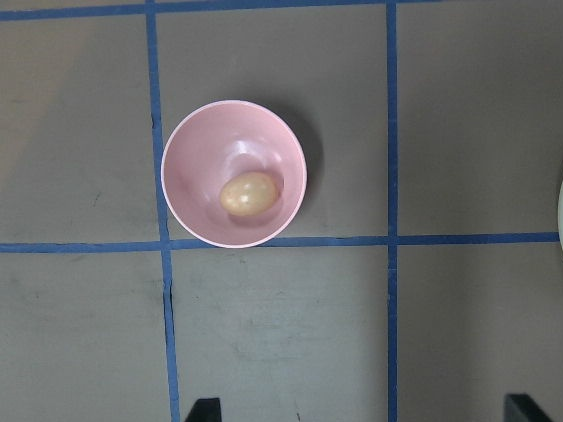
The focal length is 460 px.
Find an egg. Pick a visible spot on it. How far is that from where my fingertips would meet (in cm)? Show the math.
Where the fingertips would meet: pixel (358, 407), depth ≈ 16.0 cm
Egg: pixel (249, 192), depth ≈ 45.0 cm
Forward = object depth - fingertip depth = 45.0 - 16.0 = 29.0 cm
Right of the fingertips ≈ -8.5 cm
Down from the fingertips ≈ -10.4 cm
Distance = √(forward² + right² + down²) = √(29.0² + (-8.5)² + (-10.4)²) = 32.0 cm
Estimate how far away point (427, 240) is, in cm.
48.2
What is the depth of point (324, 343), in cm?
49.9
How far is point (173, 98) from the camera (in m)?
0.48
